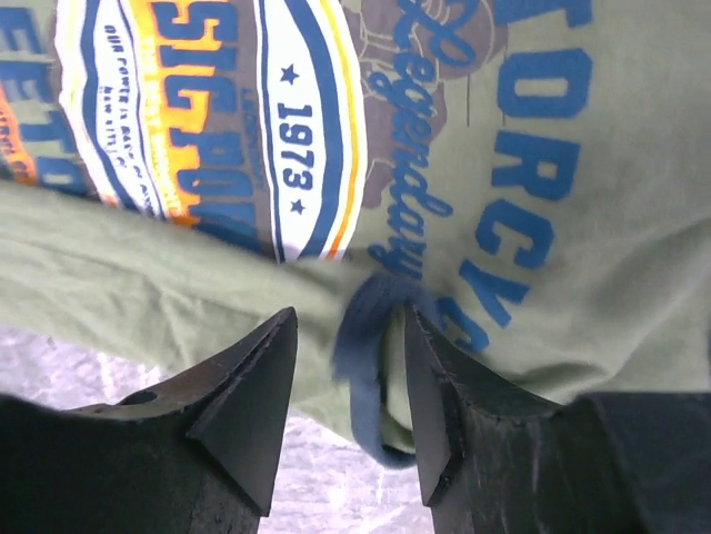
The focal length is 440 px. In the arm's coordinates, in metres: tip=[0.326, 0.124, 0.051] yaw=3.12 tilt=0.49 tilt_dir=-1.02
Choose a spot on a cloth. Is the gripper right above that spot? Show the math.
Cloth: at (504, 155)
Going straight down, the gripper lands at: (373, 277)
Offset right in the picture ≈ 0.044 m
Offset up in the picture ≈ 0.050 m
Picture right, in the arm's axes = (cos(yaw), sin(yaw)) = (cos(3.12), sin(3.12)) = (-1.000, 0.022)
Picture up, in the arm's axes = (-sin(yaw), cos(yaw)) = (-0.022, -1.000)
Move = offset right * picture right + offset up * picture up = 0.044 * (-1.000, 0.022) + 0.050 * (-0.022, -1.000) = (-0.045, -0.049) m
Target = tip + move = (0.326, 0.124) + (-0.045, -0.049) = (0.281, 0.075) m
Length of the move = sqrt((-0.045)^2 + (-0.049)^2) = 0.067 m
Lined up (within 0.02 m)? 0.067 >= 0.02, so no
